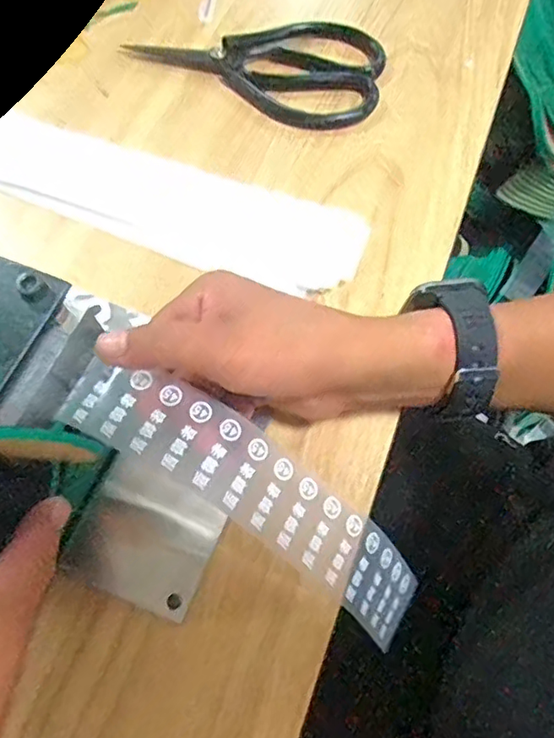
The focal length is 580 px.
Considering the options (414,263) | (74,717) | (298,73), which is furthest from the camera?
(298,73)

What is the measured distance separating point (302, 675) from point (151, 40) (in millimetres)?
442

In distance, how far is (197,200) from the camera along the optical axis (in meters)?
0.374

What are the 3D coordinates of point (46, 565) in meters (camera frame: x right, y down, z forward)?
(-0.096, 0.082, 0.244)

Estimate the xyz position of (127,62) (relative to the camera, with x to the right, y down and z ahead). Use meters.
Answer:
(-0.111, -0.226, 0.432)

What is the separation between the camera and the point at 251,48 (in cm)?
42.7

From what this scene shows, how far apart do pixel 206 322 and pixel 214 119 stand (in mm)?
214

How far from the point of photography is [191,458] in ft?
0.865

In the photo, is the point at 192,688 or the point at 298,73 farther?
the point at 298,73

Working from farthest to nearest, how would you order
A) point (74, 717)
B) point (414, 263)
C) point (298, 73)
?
1. point (298, 73)
2. point (414, 263)
3. point (74, 717)

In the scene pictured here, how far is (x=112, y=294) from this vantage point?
357mm

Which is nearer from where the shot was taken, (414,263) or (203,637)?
(203,637)

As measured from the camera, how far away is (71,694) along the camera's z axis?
26.7cm

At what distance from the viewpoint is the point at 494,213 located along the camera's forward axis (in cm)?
86.8

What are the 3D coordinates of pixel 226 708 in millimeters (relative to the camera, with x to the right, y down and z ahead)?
(-23, 154, 265)

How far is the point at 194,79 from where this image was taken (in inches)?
16.72

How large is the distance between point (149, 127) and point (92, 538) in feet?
0.925

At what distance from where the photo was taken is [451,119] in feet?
1.338

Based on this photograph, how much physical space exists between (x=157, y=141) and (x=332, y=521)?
11.21 inches

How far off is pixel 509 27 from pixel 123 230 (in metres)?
0.328

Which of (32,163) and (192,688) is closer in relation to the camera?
(192,688)

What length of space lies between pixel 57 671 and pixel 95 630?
0.074 feet

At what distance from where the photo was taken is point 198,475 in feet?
0.856
